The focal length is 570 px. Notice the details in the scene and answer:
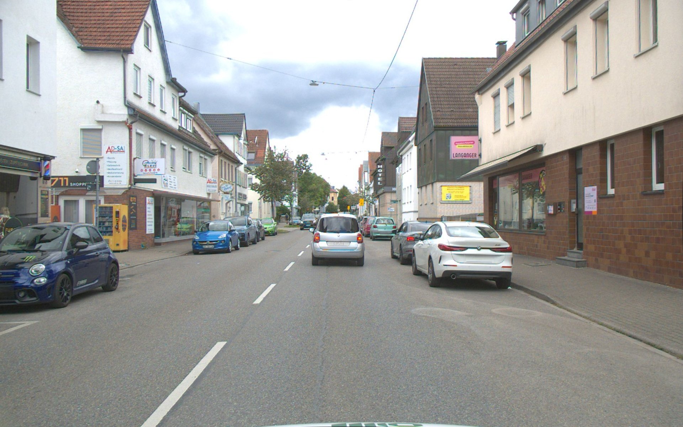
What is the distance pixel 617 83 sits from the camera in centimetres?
1340

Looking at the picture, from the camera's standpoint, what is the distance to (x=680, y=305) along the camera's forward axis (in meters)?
9.52

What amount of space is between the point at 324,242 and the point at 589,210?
7.41 meters

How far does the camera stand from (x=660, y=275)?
11.9 meters

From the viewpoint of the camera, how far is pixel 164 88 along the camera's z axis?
31214mm

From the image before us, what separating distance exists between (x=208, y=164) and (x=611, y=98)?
105 feet

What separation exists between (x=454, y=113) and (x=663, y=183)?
26.4 metres

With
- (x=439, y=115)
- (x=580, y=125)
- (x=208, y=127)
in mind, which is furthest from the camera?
(x=208, y=127)

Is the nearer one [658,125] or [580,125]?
[658,125]

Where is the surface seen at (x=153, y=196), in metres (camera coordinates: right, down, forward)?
(-9.69, -0.65, 28.81)

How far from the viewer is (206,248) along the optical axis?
25.6 metres

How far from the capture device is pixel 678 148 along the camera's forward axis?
11287 mm

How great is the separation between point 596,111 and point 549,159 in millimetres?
3666

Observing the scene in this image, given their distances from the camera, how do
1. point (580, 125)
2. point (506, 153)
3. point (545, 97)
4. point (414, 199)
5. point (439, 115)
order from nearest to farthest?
point (580, 125) → point (545, 97) → point (506, 153) → point (439, 115) → point (414, 199)

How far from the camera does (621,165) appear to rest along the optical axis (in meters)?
13.5

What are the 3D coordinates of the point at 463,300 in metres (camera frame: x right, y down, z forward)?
(2.19, 1.62, 10.83)

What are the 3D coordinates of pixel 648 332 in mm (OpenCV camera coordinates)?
(4117, 1589, 7839)

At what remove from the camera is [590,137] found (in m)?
14.8

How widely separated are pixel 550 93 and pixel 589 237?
4.73m

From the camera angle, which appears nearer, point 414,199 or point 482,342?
point 482,342

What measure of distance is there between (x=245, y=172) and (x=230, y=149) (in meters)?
5.75

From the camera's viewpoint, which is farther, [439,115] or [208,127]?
[208,127]

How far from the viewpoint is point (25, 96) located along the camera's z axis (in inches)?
654
